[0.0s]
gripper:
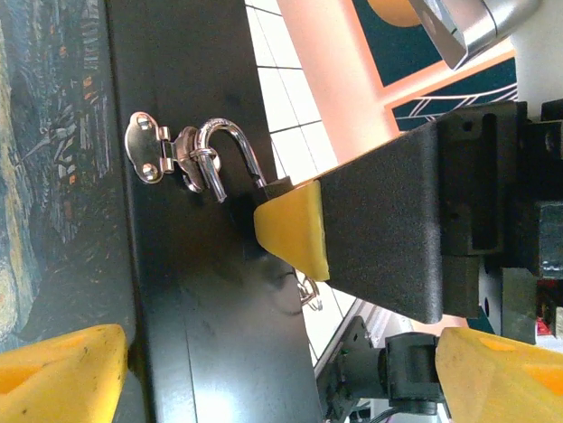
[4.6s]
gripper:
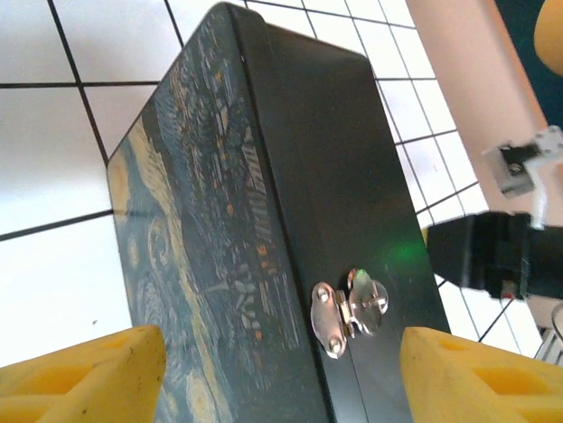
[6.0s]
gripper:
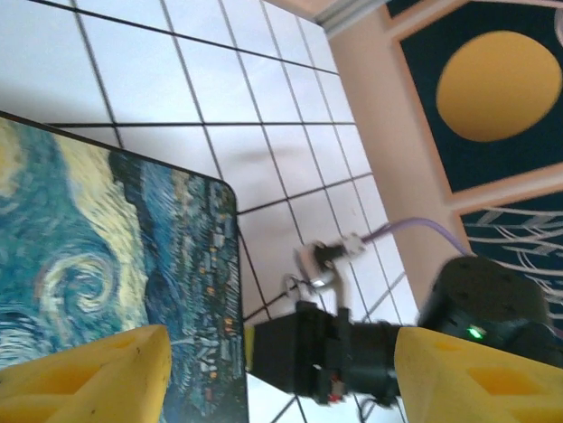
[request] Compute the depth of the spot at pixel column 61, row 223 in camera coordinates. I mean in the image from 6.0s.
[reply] Looks like 0.161 m.
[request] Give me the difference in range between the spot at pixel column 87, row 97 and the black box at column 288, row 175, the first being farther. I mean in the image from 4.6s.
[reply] About 0.143 m further away.
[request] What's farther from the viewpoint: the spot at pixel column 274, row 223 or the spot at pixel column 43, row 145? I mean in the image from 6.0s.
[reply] The spot at pixel column 274, row 223 is further.
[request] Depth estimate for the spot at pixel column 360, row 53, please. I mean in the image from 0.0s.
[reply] Close to 0.661 m.
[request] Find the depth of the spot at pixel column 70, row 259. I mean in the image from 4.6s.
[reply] I'd say 0.233 m.
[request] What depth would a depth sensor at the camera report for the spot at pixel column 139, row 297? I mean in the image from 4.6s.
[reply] The camera is 0.229 m from the spot at pixel column 139, row 297.
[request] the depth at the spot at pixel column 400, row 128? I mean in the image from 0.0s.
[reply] I'd estimate 0.669 m.
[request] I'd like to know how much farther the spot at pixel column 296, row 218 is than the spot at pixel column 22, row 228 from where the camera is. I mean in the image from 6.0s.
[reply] By about 0.306 m.
